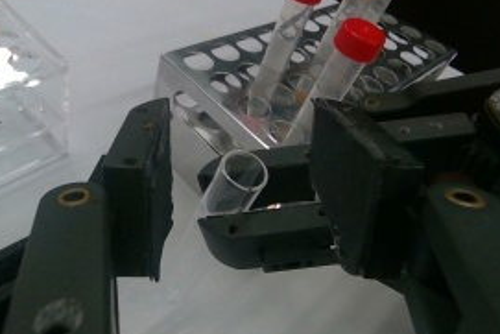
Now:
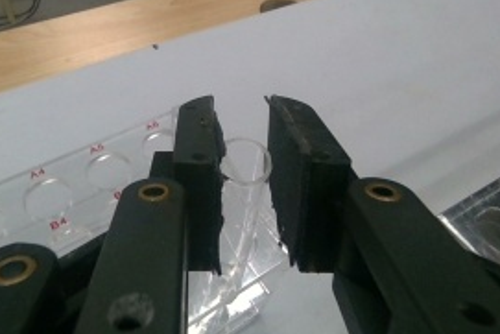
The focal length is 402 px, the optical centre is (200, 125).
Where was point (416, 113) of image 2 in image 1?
hidden
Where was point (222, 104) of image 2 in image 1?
[52, 36]
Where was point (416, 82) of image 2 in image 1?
[205, 28]
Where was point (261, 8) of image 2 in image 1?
out of view
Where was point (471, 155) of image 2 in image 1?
hidden
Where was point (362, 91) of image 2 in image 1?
[165, 32]
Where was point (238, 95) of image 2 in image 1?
[67, 31]
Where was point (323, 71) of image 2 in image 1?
[137, 19]
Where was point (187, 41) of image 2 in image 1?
out of view
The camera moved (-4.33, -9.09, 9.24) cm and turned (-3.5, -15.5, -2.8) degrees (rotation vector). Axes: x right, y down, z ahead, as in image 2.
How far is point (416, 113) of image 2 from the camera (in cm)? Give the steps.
Match in image 1: hidden, so can't triangulate
Depth ≈ 28.4 cm
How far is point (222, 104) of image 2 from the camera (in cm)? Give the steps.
Match in image 1: (52, 36)
Lens distortion: small
Corrected for the turn = (52, 36) rotated by (3.5, 15.5, 2.8) degrees = (170, 11)
Parallax in y = 11 - 104 = -93 px
Pixels from centre = 11 - 125 = -114 px
Depth = (focal length · move down - pixels from centre · move ahead) / parallax = (402 · (-9.09) - (-114) · 9.24) / (-93) = (-3654.18 - (-1053.36)) / (-93) = -2600.82 / (-93) = 28.0 cm
